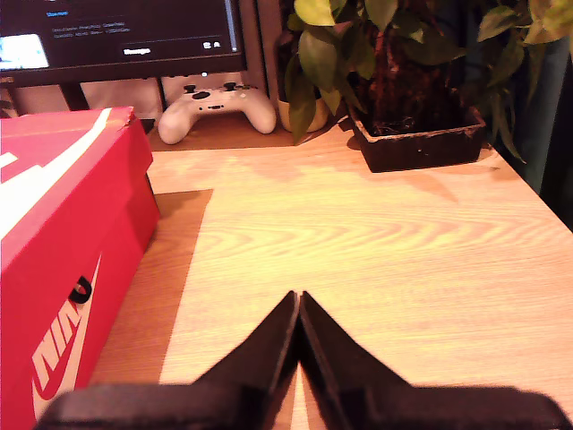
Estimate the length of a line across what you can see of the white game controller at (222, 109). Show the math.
Actual size ≈ 14.8 cm
Opposite edges: (161, 116), (272, 104)
Size in pixels = √((272 − 161)² + (116 − 104)²) = 112 px
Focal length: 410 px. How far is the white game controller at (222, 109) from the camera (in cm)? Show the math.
Distance = focal length × actual size / size in pixels = 410 × 14.8 / 112 = 54.2 cm
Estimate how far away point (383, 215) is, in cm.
37.8
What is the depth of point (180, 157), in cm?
51.6
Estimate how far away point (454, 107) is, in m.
0.460
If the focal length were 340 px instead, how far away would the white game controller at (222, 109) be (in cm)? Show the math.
Distance = focal length × actual size / size in pixels = 340 × 14.8 / 112 = 44.9 cm
